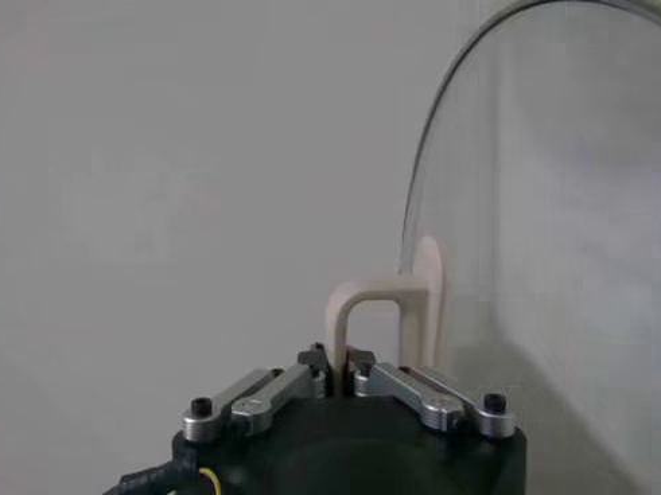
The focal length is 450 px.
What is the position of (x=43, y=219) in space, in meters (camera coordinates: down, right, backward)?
(-0.031, -0.325, -0.484)

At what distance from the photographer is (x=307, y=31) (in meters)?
0.47

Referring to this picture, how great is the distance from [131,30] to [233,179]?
0.19m

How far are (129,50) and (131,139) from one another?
92mm

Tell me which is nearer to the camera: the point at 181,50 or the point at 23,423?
the point at 181,50

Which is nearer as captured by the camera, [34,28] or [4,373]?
[34,28]

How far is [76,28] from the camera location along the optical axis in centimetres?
45.2

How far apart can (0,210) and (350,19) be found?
442 millimetres

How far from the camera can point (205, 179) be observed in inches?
19.23

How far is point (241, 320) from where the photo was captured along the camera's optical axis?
50.4 cm

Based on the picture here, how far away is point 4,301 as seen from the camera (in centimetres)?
49.5

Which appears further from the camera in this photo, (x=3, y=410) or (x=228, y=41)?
(x=3, y=410)

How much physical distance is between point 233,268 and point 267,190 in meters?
0.10

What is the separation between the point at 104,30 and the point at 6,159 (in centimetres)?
18.1

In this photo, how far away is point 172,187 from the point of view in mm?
486

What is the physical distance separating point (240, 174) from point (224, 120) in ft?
0.20

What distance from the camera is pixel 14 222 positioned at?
0.48 meters

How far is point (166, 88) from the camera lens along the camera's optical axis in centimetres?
47.0

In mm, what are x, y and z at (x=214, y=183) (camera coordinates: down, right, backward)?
(-71, -129, -490)

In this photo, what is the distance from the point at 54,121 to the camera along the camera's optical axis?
1.533 feet

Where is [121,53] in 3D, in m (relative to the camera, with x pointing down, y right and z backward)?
(-0.206, -0.221, -0.459)
